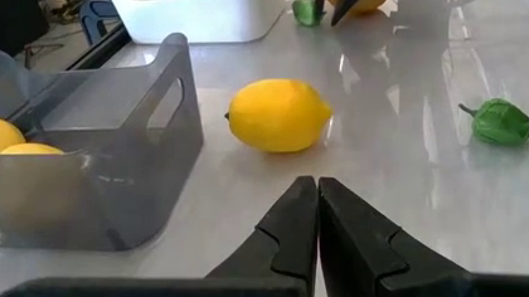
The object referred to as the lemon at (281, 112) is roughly 2.7 inches long.
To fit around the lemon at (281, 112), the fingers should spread 1.9 inches.
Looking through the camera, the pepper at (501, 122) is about 10.0 inches away.
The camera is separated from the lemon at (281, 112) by 10.4 inches.
